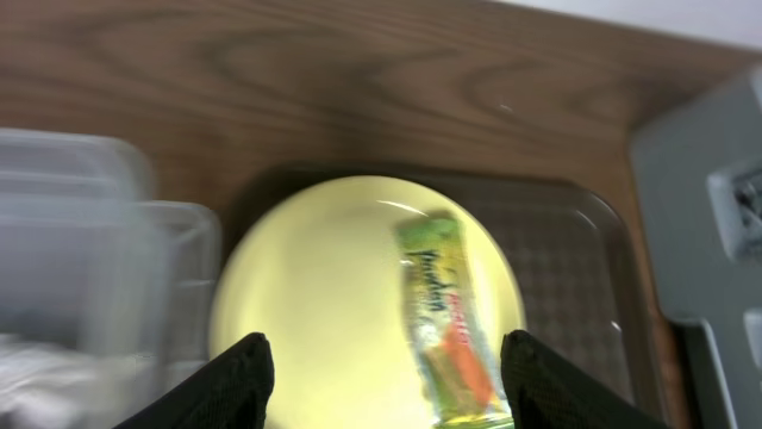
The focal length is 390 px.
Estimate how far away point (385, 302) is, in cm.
24.9
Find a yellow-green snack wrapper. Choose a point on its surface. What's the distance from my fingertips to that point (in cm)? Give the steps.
Where the fingertips would meet: pixel (380, 352), depth ≈ 9.5 cm
Yellow-green snack wrapper: pixel (456, 362), depth ≈ 23.5 cm
Forward = object depth - fingertip depth = 23.5 - 9.5 = 14.0 cm
Right of the fingertips ≈ 4.5 cm
Down from the fingertips ≈ 5.6 cm
Total distance = sqrt(forward^2 + right^2 + down^2) = sqrt(14.0^2 + 4.5^2 + 5.6^2) = 15.7 cm
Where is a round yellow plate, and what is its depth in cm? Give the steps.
Location: (311, 285)
Opposite edges: (262, 221), (416, 367)
Apparent span = sqrt((416 - 262)^2 + (367 - 221)^2) = 212 px
True span ≈ 13.1 cm
Distance from the camera = focal length * true span / apparent span = 390 * 13.1 / 212 = 24.1 cm
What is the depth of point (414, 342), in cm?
24.3
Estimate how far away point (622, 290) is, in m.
0.297
